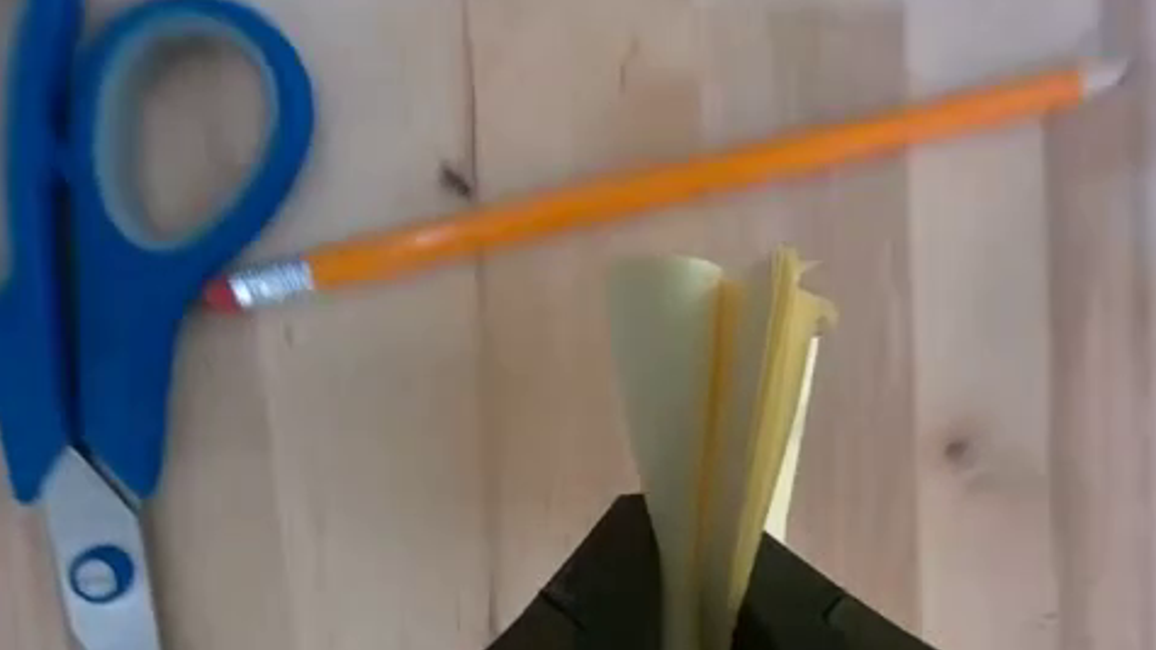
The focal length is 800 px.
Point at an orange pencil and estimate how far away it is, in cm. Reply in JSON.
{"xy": [660, 186], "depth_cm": 15.4}
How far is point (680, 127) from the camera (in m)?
0.156
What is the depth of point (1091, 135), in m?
0.166
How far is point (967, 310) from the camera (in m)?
0.167
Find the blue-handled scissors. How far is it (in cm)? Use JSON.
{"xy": [64, 286], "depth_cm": 13.9}
